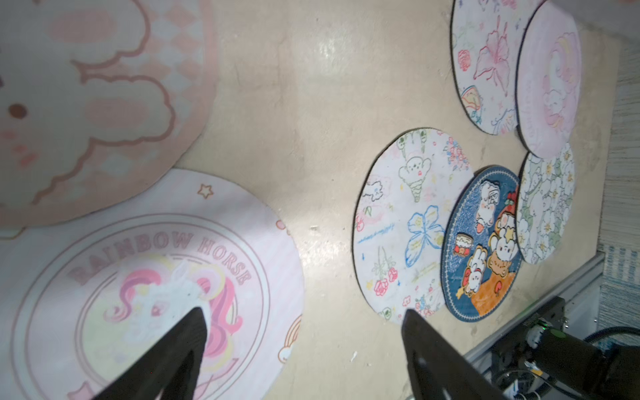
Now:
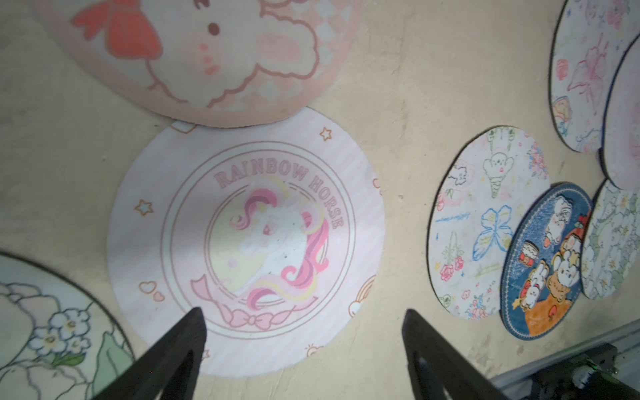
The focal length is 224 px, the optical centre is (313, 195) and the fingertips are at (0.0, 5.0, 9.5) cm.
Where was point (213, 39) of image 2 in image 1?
[20, 123]
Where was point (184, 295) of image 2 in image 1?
out of view
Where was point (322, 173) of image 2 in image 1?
[211, 233]
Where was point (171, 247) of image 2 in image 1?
[30, 367]
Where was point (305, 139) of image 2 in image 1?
[179, 204]
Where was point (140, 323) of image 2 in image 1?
out of view
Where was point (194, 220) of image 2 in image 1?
[54, 329]
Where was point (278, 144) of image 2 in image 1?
[146, 218]
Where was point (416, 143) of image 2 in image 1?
[320, 170]
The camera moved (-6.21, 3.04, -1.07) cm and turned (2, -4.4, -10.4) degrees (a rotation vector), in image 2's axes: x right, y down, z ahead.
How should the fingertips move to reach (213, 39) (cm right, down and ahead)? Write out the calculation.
Match in image 1: (20, 123)
Lens distortion: small
With the camera's turn undone = (20, 123) rotated by (-2, 4.4, 10.4) degrees = (81, 92)
Disparity in x = 81 - 213 = -132 px
Pixels from centre = 81 - 313 = -232 px
Depth = (focal length * move right - pixels from centre * move ahead) / disparity = (224 * (-6.21) - (-232) * (-1.07)) / (-132) = (-1391.04 - 248.24) / (-132) = -1639.28 / (-132) = 12.4 cm
Right of the camera: about -5.5 cm
Down from the camera: about -8.1 cm
Offset = (right, down, depth) - fingertips = (-5.5, -8.1, 12.4) - (0.0, 5.0, 9.5) = (-5.5, -13.1, 2.9) cm
Between the fingers? no
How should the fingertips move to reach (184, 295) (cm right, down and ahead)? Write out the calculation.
Match in image 1: out of view, so can't triangulate
Depth by eye: about 13.7 cm
Right of the camera: about -7.9 cm
Down from the camera: about 5.7 cm
Offset = (right, down, depth) - fingertips = (-7.9, 5.7, 13.7) - (0.0, 5.0, 9.5) = (-7.9, 0.7, 4.2) cm
Between the fingers? no
